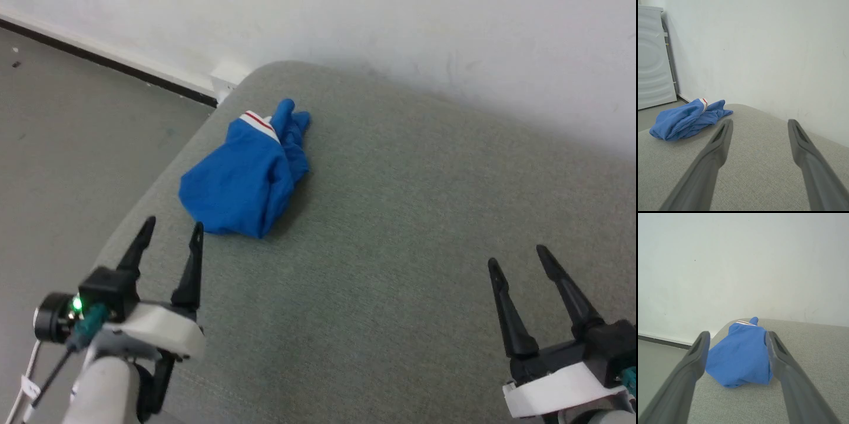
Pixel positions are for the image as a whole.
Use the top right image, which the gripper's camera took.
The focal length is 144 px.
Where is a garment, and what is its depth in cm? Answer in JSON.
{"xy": [687, 120], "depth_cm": 34.2}
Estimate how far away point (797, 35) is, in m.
0.503
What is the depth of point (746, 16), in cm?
63.6
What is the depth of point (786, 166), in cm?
27.9
